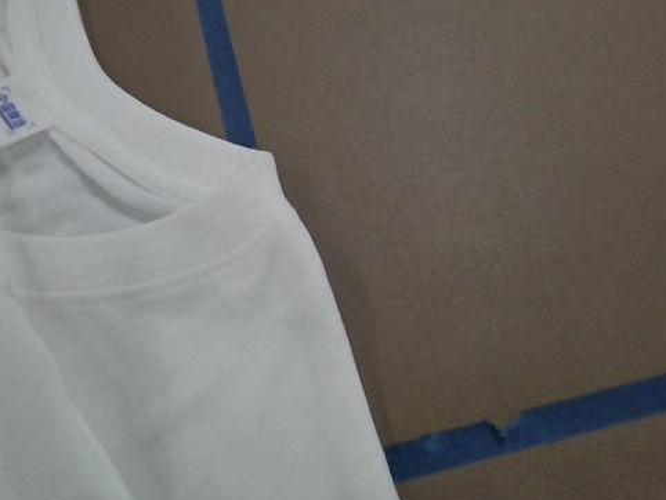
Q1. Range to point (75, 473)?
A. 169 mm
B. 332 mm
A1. A.

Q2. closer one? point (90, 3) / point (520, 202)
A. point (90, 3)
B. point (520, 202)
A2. B.

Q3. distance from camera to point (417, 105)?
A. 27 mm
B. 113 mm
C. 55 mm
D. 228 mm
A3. D.

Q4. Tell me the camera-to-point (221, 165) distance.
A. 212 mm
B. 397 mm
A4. A.

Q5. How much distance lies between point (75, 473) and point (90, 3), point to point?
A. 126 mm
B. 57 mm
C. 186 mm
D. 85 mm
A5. C.

